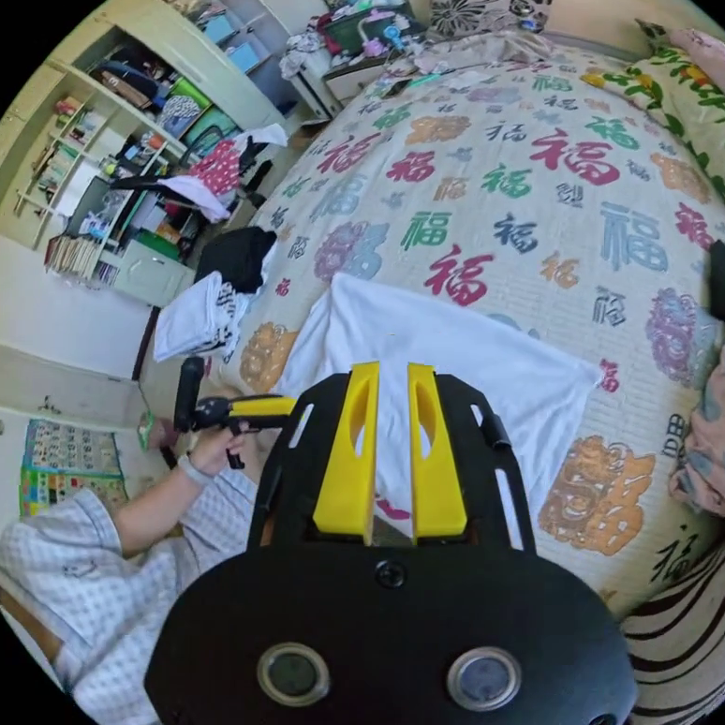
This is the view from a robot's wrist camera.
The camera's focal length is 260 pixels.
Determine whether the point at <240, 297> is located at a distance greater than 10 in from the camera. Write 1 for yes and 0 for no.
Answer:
1
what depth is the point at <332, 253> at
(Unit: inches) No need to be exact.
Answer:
Approximately 19 in.
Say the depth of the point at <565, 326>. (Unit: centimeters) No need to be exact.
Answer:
It's about 27 cm away.
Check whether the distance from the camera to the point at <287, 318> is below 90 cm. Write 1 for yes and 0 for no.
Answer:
1
